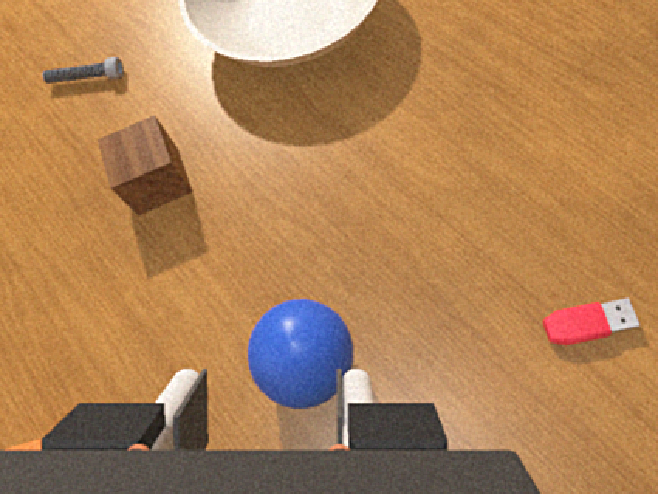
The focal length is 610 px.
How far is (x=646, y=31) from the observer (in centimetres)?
30.9

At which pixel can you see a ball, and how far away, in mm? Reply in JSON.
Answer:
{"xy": [299, 353], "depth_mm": 229}

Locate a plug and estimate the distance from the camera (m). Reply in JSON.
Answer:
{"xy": [590, 322], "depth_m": 0.251}

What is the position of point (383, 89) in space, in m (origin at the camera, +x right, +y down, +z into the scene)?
(0.029, -0.084, 0.320)

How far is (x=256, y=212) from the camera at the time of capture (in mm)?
303

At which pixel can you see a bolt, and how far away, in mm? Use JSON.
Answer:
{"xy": [85, 72], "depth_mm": 344}

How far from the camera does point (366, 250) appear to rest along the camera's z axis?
286mm

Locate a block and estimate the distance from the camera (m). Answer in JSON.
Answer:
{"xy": [144, 166], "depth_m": 0.286}

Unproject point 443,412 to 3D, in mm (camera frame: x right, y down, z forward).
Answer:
(47, 67, 254)

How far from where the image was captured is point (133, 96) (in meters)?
0.343

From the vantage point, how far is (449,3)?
0.335 meters

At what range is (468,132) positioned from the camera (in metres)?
0.302

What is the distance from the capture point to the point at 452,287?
0.897 ft

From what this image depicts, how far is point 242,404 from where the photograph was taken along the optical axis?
10.54 inches
